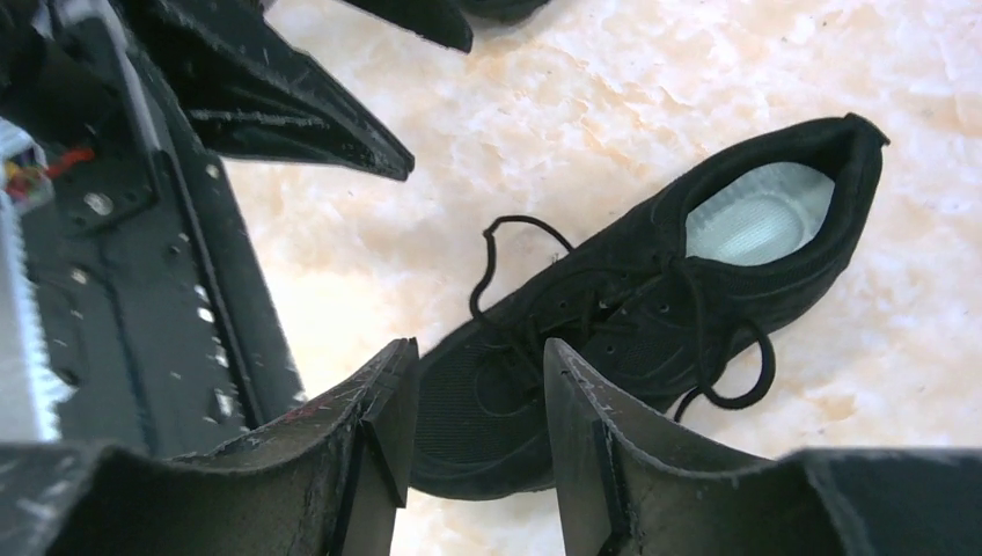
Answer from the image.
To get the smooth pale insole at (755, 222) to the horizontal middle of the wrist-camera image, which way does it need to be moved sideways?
left
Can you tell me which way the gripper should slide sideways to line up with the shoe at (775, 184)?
right
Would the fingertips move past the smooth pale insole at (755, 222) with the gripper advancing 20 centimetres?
yes
